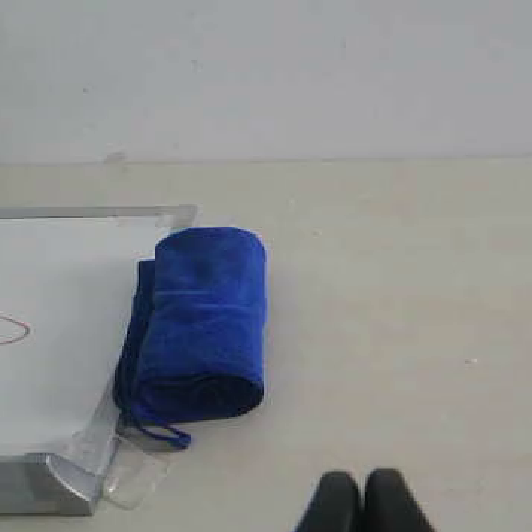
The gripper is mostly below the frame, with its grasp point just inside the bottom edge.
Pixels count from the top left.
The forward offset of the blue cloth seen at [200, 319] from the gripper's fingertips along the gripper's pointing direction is 0.277 meters.
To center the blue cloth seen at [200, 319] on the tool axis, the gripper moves 0.088 meters left and 0.064 meters down.
